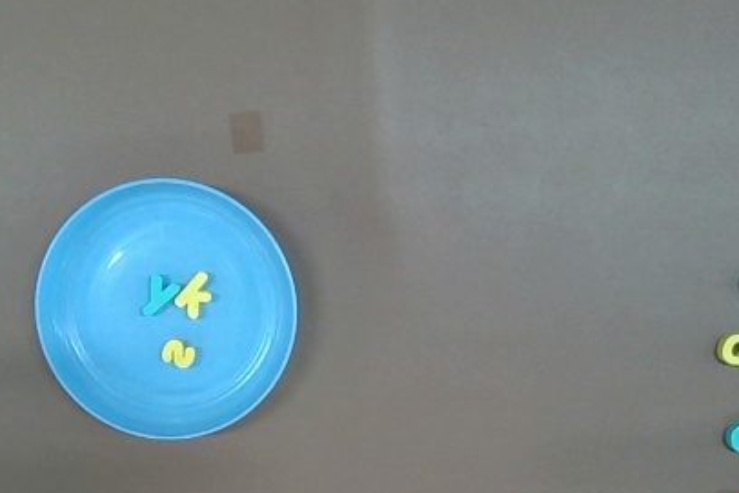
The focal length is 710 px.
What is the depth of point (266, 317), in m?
0.545
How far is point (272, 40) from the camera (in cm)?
52.1
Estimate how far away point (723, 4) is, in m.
0.515
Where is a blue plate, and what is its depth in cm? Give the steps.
Location: (168, 362)
Edge pixels: (166, 179), (166, 439)
Apparent span = 439 - 179 = 260 px
Real span ≈ 19.8 cm
Distance from the camera = focal length * real span / apparent span = 710 * 19.8 / 260 = 54.1 cm
